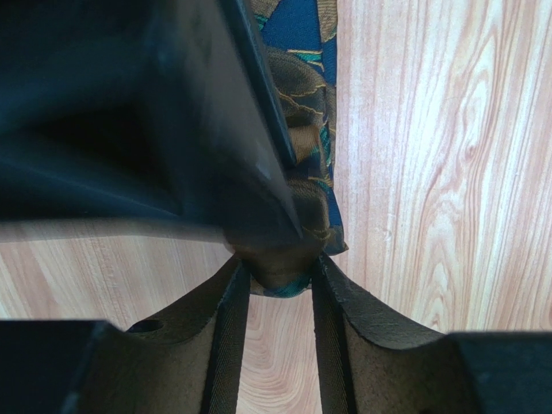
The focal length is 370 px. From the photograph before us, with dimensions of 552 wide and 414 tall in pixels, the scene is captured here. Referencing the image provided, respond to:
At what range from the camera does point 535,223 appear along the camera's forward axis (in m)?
0.167

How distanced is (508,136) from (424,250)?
0.193ft

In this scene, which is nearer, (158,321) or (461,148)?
(158,321)

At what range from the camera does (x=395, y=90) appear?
13.9cm

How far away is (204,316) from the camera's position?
0.082 meters

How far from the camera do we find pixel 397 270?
0.173 metres

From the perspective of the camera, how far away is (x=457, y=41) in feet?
0.437

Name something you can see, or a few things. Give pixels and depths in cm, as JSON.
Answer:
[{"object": "necktie", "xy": [311, 112], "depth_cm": 12.1}]

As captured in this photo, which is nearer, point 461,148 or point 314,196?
point 314,196

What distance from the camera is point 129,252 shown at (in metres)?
0.161

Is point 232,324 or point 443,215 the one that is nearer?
point 232,324

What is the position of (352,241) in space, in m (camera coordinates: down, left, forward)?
(0.015, -0.034, 0.165)

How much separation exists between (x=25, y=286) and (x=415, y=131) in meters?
0.179

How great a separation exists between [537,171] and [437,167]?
0.148 ft

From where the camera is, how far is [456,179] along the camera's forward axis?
0.156 m

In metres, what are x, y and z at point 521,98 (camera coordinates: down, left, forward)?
(-0.043, -0.096, 0.143)

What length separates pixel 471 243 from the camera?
0.169 metres

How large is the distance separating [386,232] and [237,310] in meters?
0.084
